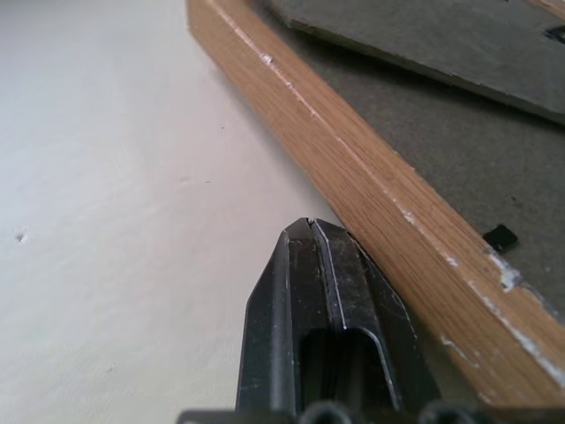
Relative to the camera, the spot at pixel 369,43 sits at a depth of 4.1 in.
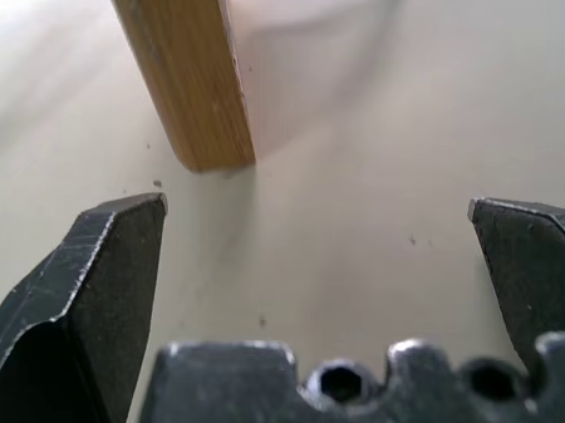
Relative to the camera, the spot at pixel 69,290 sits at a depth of 2.4 in.
